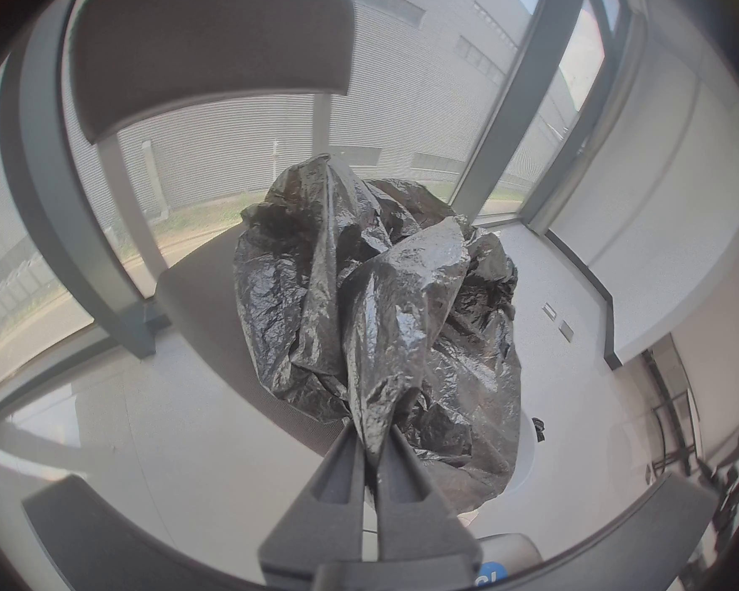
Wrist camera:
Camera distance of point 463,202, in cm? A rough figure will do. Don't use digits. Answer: one hundred seven centimetres
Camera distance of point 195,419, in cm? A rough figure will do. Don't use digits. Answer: forty-one centimetres
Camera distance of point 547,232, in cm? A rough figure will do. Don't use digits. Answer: two hundred five centimetres
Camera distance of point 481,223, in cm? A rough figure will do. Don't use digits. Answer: one hundred forty-eight centimetres
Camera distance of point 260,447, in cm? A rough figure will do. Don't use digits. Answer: forty-three centimetres
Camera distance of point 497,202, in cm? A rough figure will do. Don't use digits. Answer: one hundred fifty-six centimetres
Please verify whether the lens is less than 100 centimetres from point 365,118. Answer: yes
